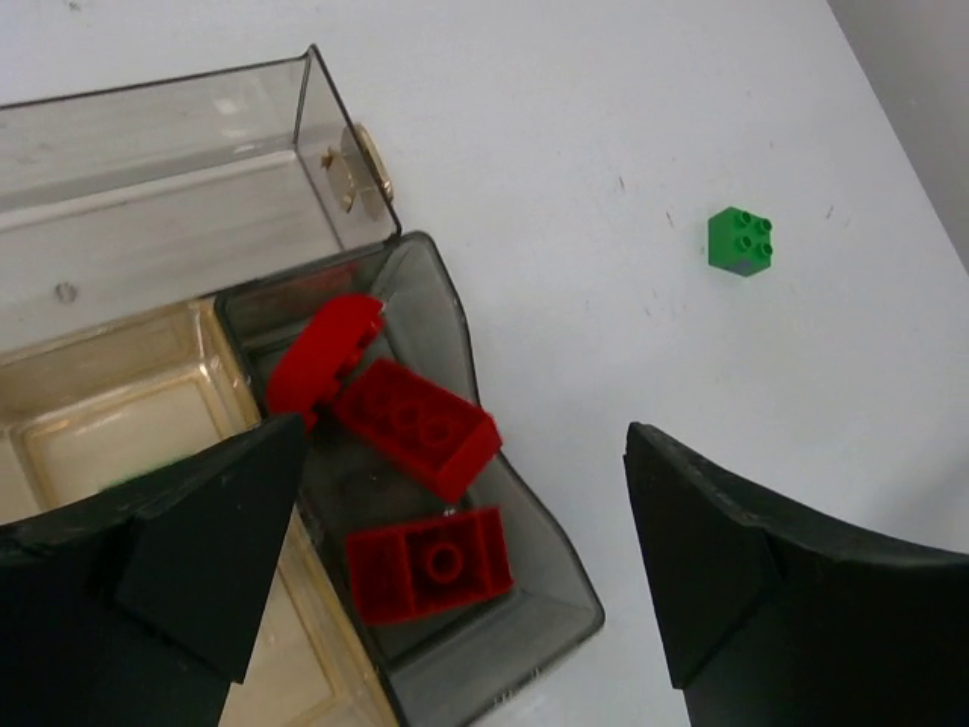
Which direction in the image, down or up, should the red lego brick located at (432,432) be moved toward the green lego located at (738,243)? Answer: up
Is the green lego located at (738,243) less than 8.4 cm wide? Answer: Yep
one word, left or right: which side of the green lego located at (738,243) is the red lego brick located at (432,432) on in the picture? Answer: left
